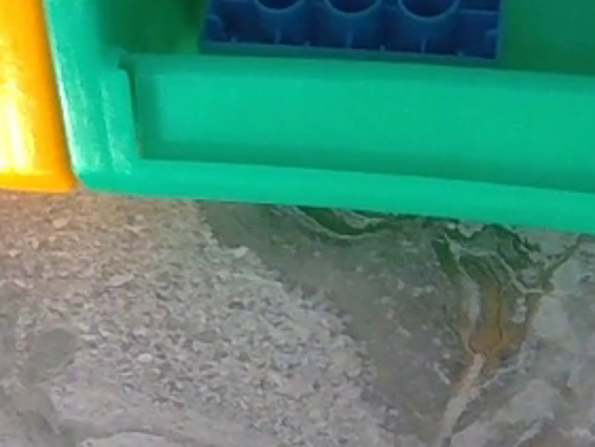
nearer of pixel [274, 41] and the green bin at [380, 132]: The green bin at [380, 132].
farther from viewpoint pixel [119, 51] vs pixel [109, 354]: Pixel [109, 354].
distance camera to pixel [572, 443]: 0.17 m.
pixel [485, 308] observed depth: 0.18 m.
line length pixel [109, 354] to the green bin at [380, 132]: 0.08 m.
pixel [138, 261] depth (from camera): 0.20 m.
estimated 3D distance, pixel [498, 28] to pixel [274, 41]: 0.05 m.
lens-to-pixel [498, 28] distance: 0.18 m.
